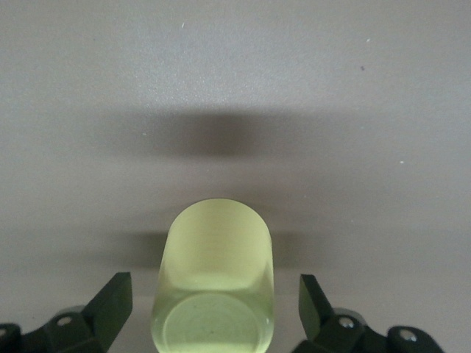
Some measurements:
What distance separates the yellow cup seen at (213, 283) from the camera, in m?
0.122 meters
